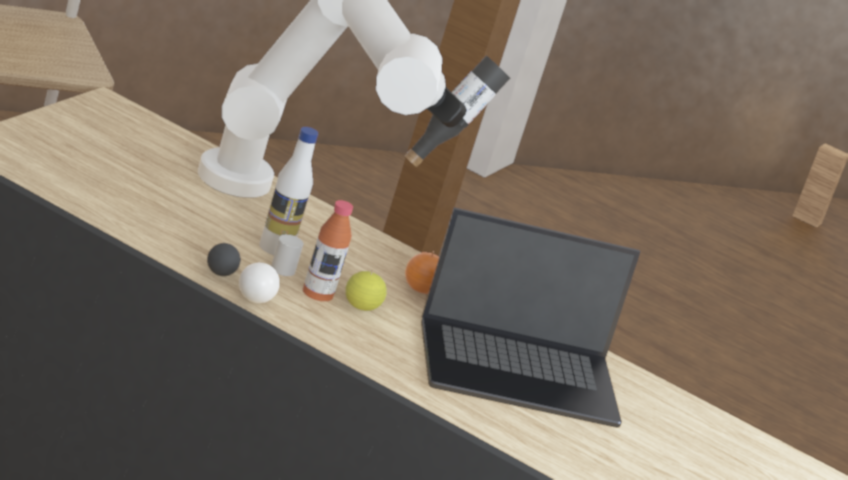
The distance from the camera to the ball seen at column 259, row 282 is 389 cm.
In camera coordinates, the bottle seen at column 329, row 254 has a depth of 396 cm.
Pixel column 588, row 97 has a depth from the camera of 715 cm.
